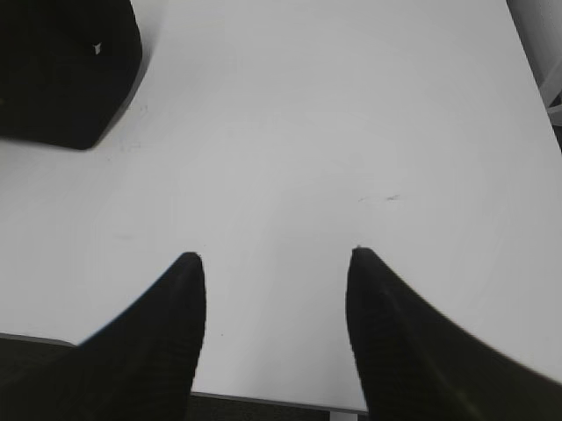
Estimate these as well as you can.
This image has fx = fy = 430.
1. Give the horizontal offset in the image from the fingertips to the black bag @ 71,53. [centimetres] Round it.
15 cm left
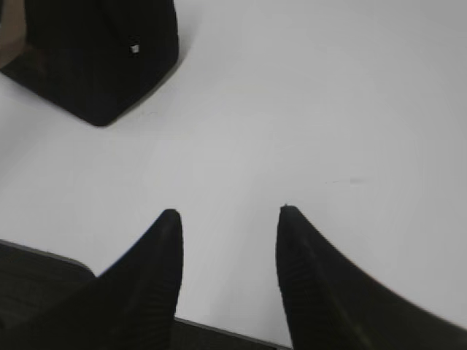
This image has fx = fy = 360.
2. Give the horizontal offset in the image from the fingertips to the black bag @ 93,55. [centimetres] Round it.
12 cm left
